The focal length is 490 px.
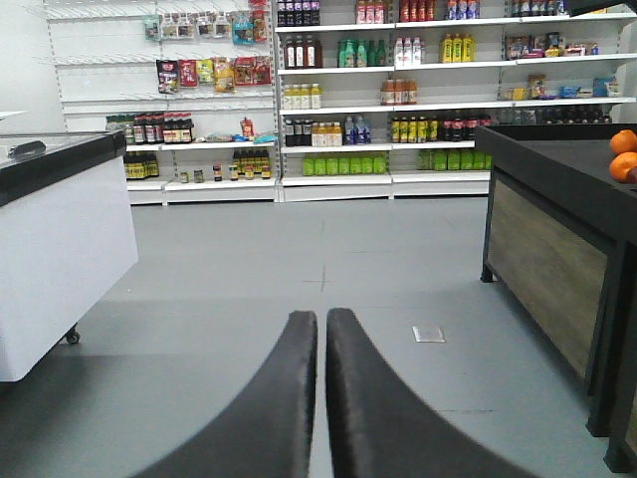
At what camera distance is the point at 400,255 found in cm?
281.4

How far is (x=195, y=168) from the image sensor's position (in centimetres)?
428.7

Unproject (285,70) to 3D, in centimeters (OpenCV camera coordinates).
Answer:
(-22.5, -117.8, 380.1)

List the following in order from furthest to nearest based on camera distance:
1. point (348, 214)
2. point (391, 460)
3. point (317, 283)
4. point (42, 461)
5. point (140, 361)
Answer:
point (348, 214) → point (317, 283) → point (140, 361) → point (42, 461) → point (391, 460)

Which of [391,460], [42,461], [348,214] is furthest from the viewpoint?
[348,214]

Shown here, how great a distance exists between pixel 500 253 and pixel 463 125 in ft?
6.499

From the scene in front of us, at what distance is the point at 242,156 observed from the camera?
4.143 m

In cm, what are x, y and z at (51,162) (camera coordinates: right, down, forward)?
(-71.9, -16.6, 136.5)

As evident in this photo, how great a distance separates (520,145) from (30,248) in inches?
60.57

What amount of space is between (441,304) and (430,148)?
214.7cm

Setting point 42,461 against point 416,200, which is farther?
point 416,200

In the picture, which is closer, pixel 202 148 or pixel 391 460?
pixel 391 460

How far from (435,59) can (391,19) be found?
1.560 feet

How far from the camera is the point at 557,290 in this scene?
1636 millimetres

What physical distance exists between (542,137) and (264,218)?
6.532ft

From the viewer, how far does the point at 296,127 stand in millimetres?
3988

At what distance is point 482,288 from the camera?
236.9 centimetres

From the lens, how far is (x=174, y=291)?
2462mm

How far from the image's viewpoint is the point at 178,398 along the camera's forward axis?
5.433 feet

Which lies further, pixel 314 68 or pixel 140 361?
pixel 314 68

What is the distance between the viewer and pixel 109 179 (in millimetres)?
1733

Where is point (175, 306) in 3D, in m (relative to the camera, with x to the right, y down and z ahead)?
(-0.645, 0.387, 2.306)

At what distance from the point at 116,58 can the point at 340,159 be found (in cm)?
200.5
